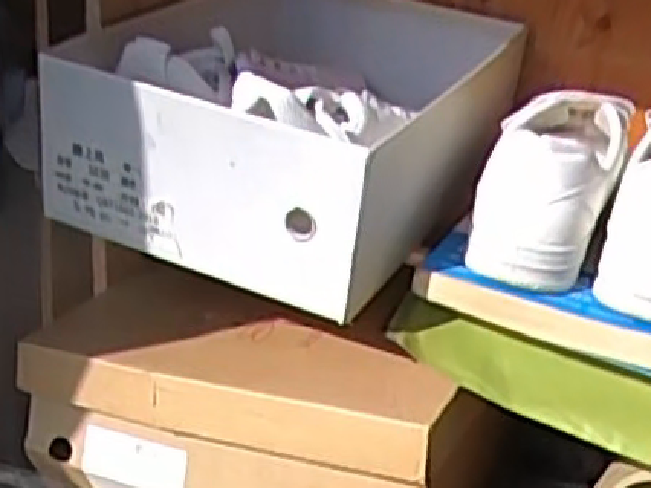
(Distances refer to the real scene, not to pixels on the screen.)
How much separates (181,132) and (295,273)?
93mm

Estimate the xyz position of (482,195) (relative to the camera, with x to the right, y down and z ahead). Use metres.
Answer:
(0.086, -0.027, 0.551)

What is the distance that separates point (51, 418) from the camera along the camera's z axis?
594 millimetres

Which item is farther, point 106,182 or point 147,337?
point 147,337

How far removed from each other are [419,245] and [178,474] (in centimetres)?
19.4

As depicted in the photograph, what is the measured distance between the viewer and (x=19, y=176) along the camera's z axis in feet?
2.259

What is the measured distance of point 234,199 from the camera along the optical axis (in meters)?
0.519

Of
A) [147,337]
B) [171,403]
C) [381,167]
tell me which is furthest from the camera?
[147,337]

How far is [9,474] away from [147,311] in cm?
12.9

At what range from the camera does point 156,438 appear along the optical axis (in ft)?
1.880

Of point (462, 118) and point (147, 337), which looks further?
point (147, 337)

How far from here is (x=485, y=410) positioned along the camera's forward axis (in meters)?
0.562

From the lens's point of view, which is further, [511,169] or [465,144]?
[465,144]

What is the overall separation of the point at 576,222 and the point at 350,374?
5.96 inches

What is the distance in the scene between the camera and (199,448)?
56.2cm

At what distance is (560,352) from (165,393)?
21.7 centimetres

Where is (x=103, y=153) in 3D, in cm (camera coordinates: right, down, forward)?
(-11.8, -4.8, 53.6)

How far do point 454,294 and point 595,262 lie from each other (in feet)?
0.277

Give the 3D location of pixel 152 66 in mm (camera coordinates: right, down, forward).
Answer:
(-93, -95, 545)

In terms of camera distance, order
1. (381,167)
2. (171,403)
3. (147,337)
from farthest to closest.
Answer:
(147,337)
(171,403)
(381,167)

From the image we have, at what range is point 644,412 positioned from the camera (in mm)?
537

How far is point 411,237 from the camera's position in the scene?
59.0cm

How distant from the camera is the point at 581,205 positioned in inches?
20.52
